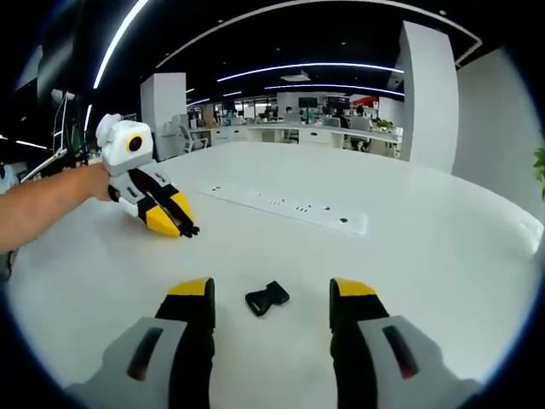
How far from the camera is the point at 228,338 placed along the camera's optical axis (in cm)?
9.2

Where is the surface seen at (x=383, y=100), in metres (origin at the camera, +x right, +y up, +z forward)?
(3.293, 3.021, 3.845)

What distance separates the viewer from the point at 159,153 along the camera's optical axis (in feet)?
11.717

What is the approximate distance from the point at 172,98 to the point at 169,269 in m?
4.808

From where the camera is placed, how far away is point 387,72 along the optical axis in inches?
109.50

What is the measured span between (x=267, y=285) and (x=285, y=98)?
5153mm

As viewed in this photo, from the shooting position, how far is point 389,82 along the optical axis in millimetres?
3006

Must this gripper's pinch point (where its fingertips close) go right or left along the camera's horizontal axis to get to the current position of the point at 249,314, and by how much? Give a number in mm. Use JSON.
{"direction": "left", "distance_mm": 27}

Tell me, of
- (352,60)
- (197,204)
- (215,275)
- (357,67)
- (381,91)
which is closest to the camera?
(215,275)

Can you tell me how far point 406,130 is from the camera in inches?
61.58

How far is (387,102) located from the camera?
3801 mm

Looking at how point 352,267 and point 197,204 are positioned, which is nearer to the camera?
point 352,267

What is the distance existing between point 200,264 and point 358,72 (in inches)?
205.02

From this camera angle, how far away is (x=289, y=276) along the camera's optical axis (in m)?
0.143

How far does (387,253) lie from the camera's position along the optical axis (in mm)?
154

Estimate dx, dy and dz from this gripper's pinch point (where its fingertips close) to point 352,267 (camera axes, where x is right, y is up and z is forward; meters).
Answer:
(0.064, -0.003, 0.017)

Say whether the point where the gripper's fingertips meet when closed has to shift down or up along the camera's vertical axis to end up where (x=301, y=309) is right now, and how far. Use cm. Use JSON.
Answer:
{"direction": "down", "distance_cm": 2.2}

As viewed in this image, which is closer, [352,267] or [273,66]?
[352,267]

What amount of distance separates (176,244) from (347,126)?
131.96 inches

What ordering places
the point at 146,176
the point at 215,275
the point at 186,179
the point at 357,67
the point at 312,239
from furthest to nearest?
the point at 357,67
the point at 186,179
the point at 146,176
the point at 312,239
the point at 215,275

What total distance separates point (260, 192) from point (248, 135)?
2.318 metres

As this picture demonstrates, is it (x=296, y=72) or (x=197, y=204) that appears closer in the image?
(x=197, y=204)

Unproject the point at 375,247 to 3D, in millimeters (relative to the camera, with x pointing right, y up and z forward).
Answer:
(111, -47, 165)

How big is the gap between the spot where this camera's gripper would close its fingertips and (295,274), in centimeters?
2.0

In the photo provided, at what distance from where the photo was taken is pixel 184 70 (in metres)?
3.288

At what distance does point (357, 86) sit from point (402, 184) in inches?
207.32

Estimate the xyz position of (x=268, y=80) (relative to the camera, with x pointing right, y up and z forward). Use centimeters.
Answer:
(-7.9, 353.8, 425.8)
